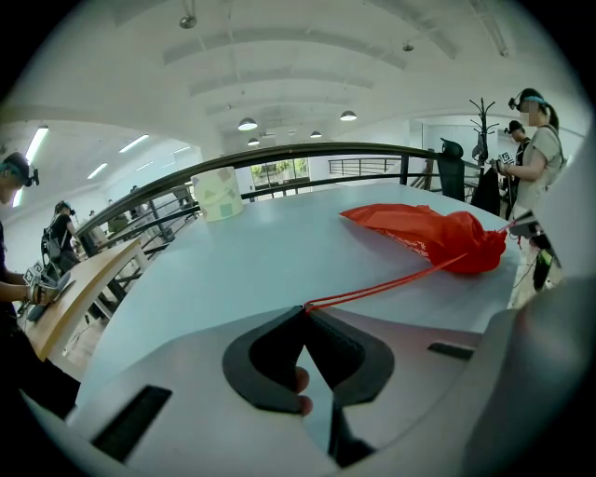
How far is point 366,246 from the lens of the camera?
0.239 meters

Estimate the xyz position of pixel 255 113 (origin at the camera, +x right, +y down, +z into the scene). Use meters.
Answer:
(-1.588, -4.390, 3.926)

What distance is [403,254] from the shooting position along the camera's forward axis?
0.664ft

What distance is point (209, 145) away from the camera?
13.046ft

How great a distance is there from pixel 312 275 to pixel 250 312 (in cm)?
9.6

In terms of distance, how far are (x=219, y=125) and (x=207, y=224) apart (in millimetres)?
5849

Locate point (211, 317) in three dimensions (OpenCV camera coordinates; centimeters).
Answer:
(-10.9, 10.0, 14.3)

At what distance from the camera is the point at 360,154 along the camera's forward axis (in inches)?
31.94

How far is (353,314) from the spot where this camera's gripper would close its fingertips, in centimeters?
6.7

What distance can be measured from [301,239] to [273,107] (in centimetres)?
589.9

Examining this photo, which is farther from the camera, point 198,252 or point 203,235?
point 203,235

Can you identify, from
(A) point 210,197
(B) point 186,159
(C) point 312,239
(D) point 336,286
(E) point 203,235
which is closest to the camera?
(D) point 336,286

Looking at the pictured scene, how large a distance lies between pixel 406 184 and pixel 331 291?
131.6cm

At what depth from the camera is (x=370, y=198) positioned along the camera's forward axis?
19.88 inches

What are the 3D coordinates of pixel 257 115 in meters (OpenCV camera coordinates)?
(-1.538, -4.372, 4.011)

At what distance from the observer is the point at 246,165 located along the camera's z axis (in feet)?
2.218

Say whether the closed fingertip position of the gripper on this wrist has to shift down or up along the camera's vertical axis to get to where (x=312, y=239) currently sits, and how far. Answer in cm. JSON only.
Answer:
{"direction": "up", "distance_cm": 4.6}

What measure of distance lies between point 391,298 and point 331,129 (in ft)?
22.407

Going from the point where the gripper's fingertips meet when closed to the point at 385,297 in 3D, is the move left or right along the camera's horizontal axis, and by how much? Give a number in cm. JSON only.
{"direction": "right", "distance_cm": 9.1}

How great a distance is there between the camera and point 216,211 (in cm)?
47.1

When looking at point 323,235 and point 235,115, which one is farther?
point 235,115

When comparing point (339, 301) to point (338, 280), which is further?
point (338, 280)

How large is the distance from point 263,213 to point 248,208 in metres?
0.146

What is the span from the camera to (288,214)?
436mm

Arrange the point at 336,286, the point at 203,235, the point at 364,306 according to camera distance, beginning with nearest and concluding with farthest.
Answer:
the point at 364,306 → the point at 336,286 → the point at 203,235

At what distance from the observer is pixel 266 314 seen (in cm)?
14.7

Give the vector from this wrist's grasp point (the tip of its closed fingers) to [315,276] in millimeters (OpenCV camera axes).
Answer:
(13, 3, 83)
